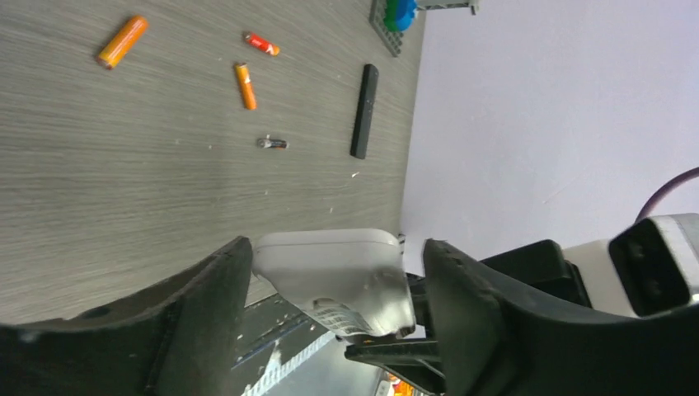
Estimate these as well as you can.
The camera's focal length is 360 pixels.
Question: Hey, is the hand aimed at the glossy orange battery at (241, 66) to within about 5 centimetres? Write 1 for yes and 0 for no.
Answer: 0

Question: If the end effector travels 50 centimetres straight along where it's pointed, does it stop short of the glossy orange battery at (241, 66)? Write 1 for yes and 0 for no.
Answer: 0

